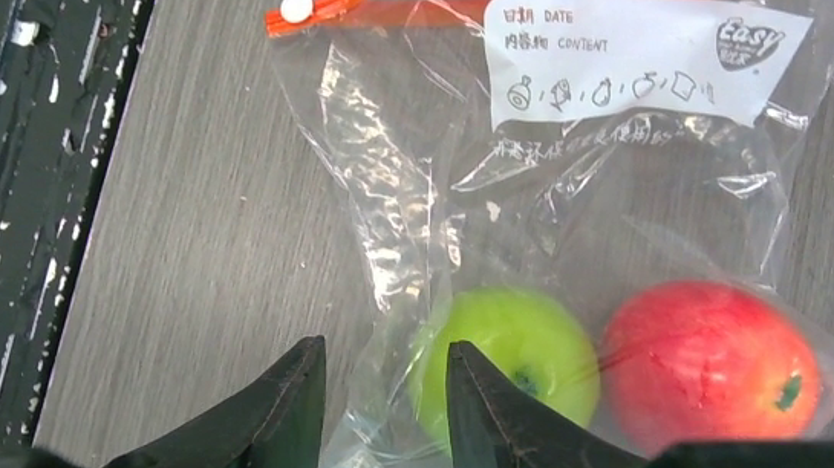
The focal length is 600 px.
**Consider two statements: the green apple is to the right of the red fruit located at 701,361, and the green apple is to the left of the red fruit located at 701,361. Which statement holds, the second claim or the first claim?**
The second claim.

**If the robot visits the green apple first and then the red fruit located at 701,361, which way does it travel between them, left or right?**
Right.

